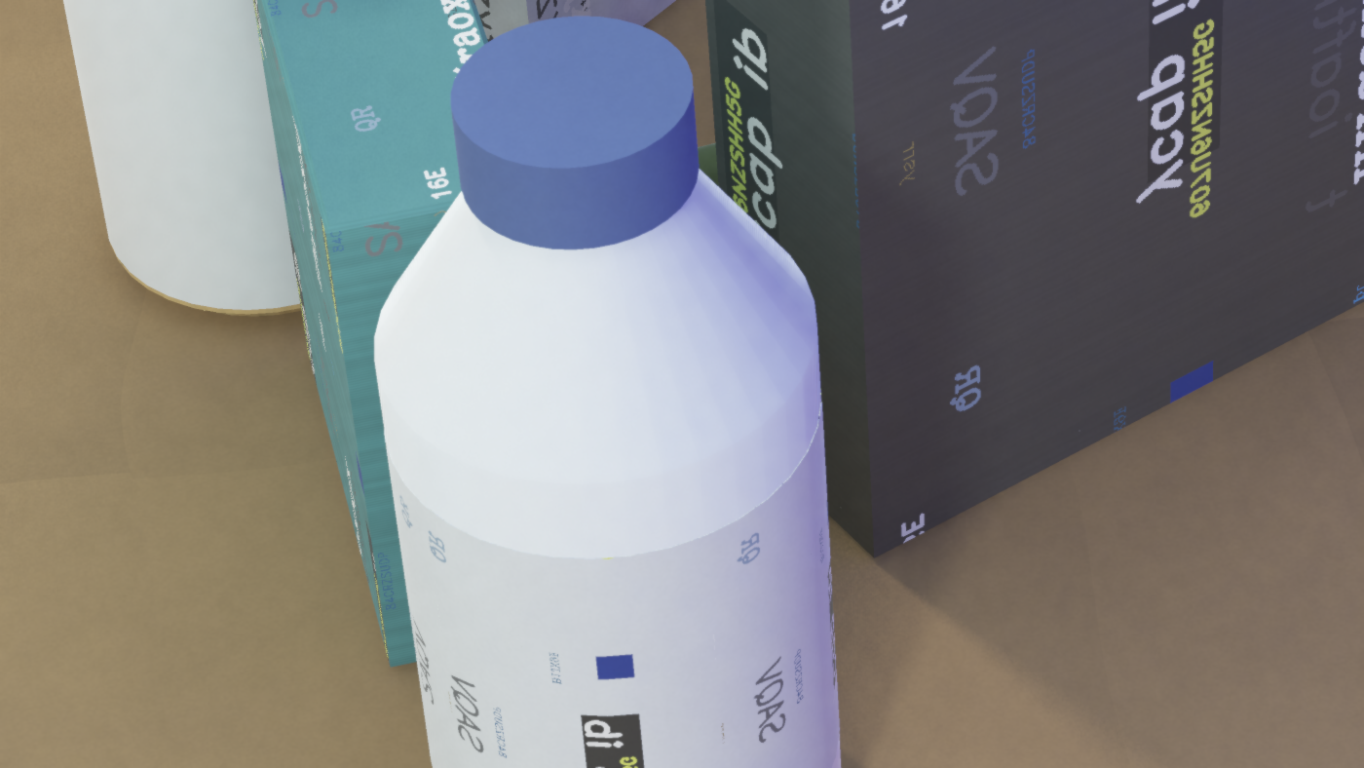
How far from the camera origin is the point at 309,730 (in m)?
0.660

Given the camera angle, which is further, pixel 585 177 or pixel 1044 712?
pixel 1044 712

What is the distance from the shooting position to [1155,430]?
696mm

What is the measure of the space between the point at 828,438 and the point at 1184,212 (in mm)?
63

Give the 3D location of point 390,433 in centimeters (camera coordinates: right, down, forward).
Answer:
(-3.8, 0.6, 58.3)

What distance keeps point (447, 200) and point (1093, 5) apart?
97 millimetres

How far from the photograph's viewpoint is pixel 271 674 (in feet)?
2.195

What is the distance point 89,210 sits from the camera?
2.466 ft

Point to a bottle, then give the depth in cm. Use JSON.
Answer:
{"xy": [607, 434], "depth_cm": 56.2}

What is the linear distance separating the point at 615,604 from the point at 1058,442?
5.13 inches

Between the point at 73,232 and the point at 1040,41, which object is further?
the point at 73,232

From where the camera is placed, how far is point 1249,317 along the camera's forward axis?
27.52 inches

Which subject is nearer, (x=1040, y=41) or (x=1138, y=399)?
(x=1040, y=41)

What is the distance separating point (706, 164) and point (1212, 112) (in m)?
0.098

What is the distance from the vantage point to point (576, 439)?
0.562 m

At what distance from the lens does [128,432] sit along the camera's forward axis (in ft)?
2.330

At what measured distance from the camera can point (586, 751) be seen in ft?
1.957

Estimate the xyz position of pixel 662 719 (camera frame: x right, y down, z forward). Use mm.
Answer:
(-3, 44, 593)
